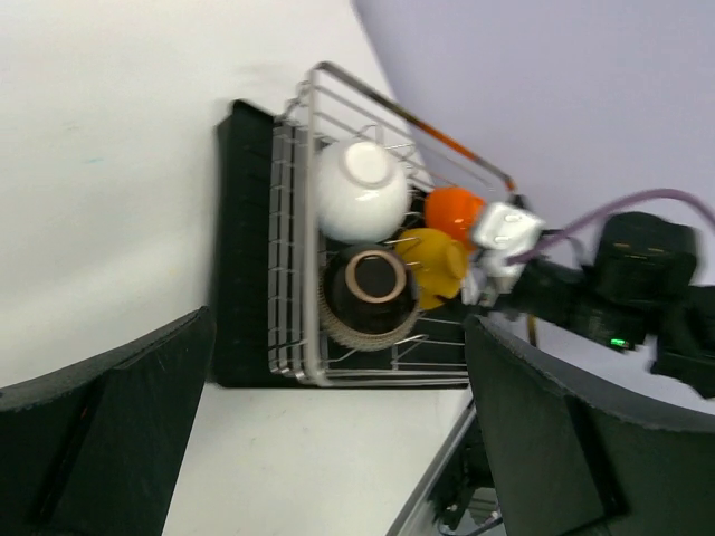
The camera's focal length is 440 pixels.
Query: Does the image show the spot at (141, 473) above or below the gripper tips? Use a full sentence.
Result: The spot at (141, 473) appears below the gripper tips in the image.
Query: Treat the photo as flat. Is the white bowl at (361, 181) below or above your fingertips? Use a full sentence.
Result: The white bowl at (361, 181) appears above the fingertips in the photo.
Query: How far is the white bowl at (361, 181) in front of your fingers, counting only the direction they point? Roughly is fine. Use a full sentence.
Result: Projected onto the approach axis, the distance from the fingertips to the white bowl at (361, 181) comes to 25cm.
